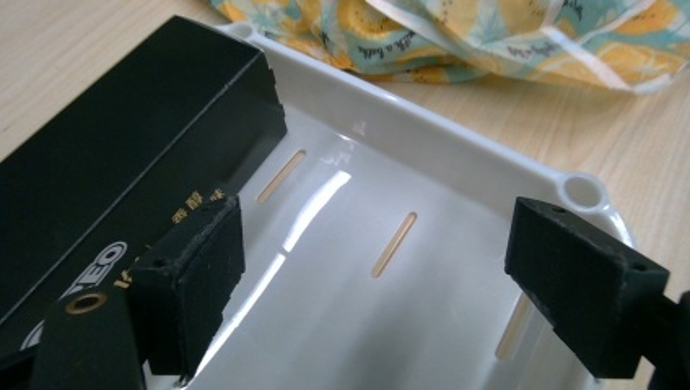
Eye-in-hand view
Question: Estimate the camera's range to the white tray at (454, 153). [inches]
Answer: 5.8

Question: Tell me the distance from the viewpoint to the surface at (563, 177). [inches]
Answer: 5.0

Question: How far does the surface at (366, 376) lie from the point of view of this shot in inches?
Answer: 5.3

Question: What depth does the camera see the black box at (122, 153) at in inches?
Answer: 4.6

Question: Determine whether the surface at (453, 163) is located at a distance greater than 15 inches from the camera. (yes/no)
Answer: no

